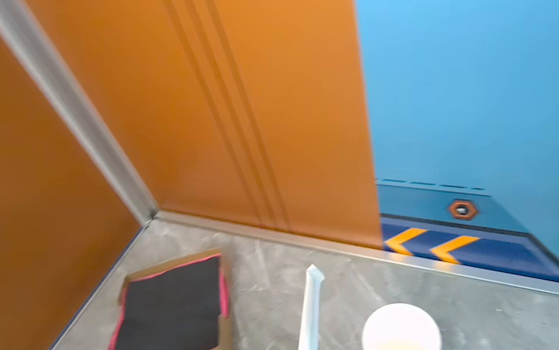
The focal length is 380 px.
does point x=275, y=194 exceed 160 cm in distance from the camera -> no
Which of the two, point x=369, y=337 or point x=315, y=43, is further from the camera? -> point x=315, y=43
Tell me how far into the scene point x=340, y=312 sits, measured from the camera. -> 64.0 cm
